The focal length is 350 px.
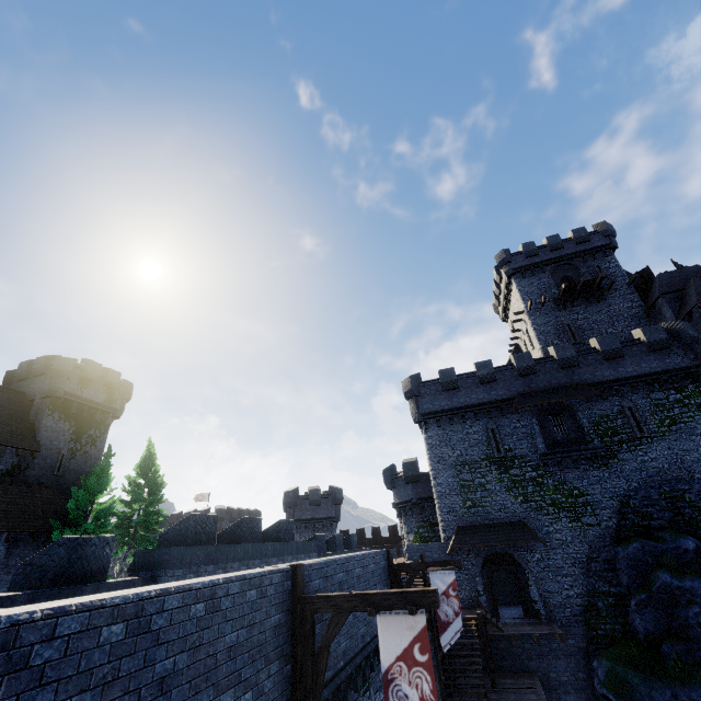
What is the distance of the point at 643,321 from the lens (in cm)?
3234

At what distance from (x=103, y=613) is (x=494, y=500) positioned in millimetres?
25870

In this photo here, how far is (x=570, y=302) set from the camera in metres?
35.1

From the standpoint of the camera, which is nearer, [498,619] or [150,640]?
[150,640]

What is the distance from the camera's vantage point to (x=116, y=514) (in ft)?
95.1

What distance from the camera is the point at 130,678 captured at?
4.34 metres

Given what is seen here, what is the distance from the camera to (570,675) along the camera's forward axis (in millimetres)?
20047

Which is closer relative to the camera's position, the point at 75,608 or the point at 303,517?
the point at 75,608

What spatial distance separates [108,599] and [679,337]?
113ft

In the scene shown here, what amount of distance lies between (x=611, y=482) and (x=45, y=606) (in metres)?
29.1

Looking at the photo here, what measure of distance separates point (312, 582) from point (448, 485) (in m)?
19.5

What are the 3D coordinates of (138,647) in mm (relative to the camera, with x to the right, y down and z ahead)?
(-2733, 3835, 4520)

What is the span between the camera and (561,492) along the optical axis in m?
24.0

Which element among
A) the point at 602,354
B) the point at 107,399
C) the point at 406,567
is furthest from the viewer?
the point at 107,399

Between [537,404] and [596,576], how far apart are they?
35.8 ft

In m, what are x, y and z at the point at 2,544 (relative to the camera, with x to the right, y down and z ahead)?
(-22.42, 12.53, 22.59)

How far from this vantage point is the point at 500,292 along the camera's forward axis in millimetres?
43719

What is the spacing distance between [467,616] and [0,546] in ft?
96.5

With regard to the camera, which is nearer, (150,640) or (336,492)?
(150,640)

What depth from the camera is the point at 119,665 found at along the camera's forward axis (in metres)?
4.26

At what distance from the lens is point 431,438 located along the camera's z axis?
2838 cm

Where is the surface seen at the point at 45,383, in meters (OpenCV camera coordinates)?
(-26.99, 2.96, 31.02)

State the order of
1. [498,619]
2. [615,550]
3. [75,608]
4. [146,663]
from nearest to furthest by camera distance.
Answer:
[75,608]
[146,663]
[615,550]
[498,619]
